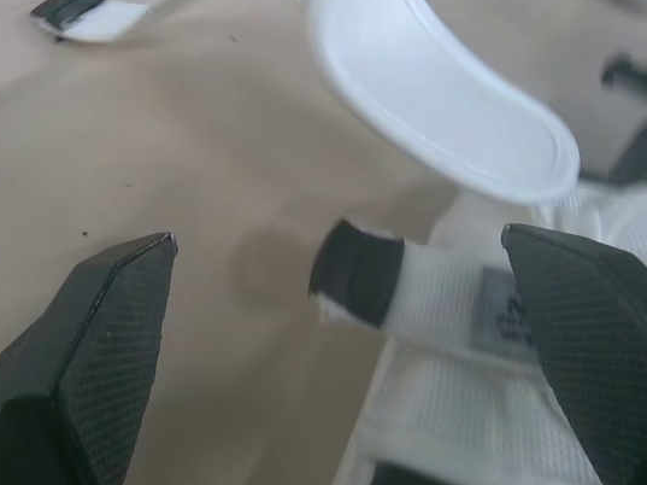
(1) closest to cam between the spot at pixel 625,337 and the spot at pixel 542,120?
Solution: I'd say the spot at pixel 625,337.
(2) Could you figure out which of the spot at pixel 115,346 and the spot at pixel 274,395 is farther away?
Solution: That's the spot at pixel 274,395.
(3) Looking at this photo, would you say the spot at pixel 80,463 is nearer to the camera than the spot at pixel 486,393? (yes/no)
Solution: yes
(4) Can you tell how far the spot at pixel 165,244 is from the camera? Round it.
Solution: I'd say 9 centimetres.
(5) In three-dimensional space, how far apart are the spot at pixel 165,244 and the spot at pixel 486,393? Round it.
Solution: Best guess: 7 centimetres.
